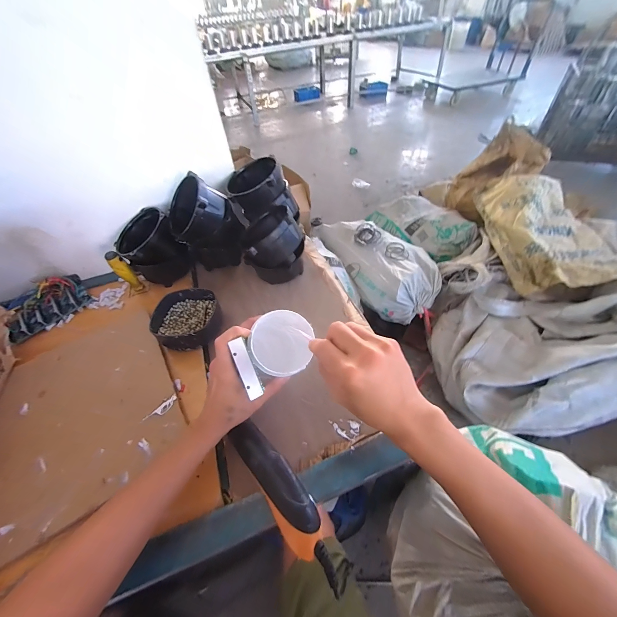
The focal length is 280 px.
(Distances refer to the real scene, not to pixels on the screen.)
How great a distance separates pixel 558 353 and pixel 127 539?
126.0 cm

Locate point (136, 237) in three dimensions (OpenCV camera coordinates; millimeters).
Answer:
(-401, -165, 644)

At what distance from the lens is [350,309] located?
562mm

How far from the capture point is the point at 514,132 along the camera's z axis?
5.045ft

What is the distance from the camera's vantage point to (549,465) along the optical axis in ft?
1.41

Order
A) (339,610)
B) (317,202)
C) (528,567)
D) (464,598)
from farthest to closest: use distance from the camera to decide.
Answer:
(317,202), (339,610), (464,598), (528,567)

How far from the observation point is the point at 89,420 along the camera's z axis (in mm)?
443

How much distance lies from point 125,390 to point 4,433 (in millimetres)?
184

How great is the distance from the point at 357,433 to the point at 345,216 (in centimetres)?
221.4

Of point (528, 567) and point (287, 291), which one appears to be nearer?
point (528, 567)

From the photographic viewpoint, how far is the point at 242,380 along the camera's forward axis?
35.6 centimetres

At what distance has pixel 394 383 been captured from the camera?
0.26 metres

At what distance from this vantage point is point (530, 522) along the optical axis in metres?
0.23

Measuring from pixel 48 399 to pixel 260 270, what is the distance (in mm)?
438

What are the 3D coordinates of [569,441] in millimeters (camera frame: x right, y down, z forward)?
(1047, 534, 1111)

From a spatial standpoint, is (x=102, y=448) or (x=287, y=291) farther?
(x=287, y=291)

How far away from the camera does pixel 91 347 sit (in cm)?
53.8

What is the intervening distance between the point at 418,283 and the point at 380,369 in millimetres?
1071

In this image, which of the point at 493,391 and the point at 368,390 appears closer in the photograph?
the point at 368,390

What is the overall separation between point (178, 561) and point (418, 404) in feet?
1.12

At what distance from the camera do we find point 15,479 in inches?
15.59

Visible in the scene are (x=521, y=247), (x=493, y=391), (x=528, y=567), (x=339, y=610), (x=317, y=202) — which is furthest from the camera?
(x=317, y=202)

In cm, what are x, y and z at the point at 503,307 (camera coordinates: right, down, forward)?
(78.9, -0.2, 112.2)
